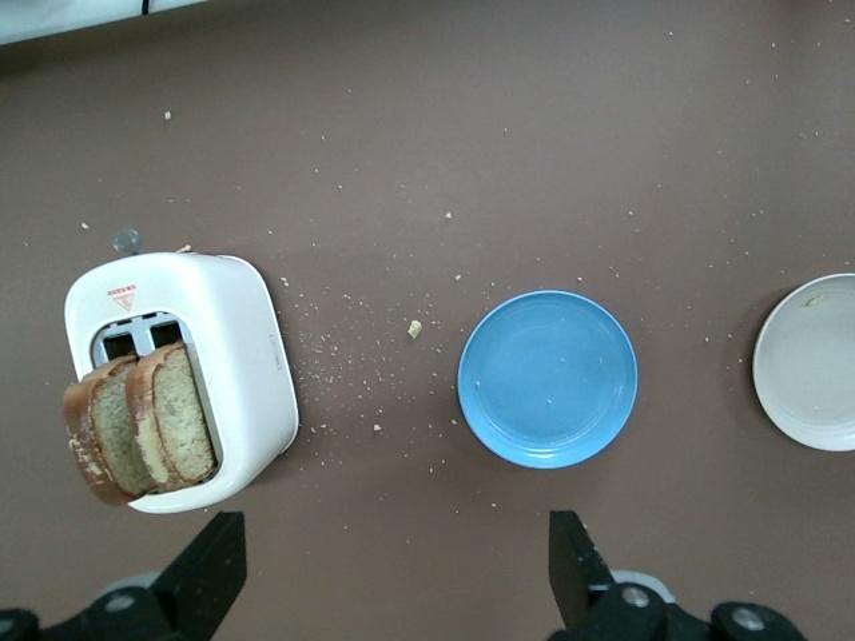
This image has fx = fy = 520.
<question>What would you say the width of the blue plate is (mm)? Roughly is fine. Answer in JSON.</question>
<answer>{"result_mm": 196}</answer>
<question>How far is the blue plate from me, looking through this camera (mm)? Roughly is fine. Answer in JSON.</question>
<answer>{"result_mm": 584}</answer>
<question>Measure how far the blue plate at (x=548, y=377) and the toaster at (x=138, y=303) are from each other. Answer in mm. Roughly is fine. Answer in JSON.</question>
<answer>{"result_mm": 413}</answer>
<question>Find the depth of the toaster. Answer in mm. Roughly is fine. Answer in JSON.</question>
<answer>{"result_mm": 425}</answer>
